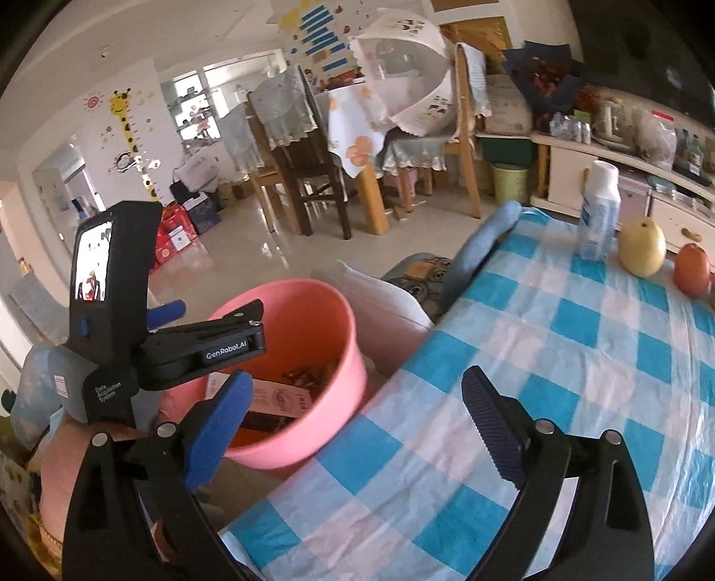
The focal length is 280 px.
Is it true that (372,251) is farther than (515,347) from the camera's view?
Yes

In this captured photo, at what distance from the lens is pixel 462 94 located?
35.42 inches

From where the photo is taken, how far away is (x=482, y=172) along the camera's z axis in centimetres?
135.7

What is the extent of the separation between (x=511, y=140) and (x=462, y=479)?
56.75 inches

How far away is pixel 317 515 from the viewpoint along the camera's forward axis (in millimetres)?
156

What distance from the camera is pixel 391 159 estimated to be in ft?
4.252

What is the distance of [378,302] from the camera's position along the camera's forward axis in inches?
12.40

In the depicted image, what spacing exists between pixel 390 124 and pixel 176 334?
1.190m

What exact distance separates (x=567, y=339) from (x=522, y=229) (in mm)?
222

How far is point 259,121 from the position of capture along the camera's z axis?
114.7cm

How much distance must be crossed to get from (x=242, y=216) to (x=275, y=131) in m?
1.666

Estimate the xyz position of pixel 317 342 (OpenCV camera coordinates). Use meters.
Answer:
(-0.055, 0.059, 0.351)

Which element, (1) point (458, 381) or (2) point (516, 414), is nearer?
(2) point (516, 414)

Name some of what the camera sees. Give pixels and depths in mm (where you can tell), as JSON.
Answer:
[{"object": "blue-checked table", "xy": [559, 380], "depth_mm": 186}, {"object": "yellow pear", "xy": [641, 248]}, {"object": "white bottle", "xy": [599, 215]}, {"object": "bucket", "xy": [322, 411], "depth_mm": 181}, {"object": "carton", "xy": [277, 398], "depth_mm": 295}, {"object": "red-orange fruit", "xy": [691, 271]}]

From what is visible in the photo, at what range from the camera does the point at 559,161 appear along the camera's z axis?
0.891 metres

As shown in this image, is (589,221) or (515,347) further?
(589,221)

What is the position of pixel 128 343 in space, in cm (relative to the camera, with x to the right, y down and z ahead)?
(-11.5, 2.4, 9.9)

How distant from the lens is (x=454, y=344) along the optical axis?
251mm
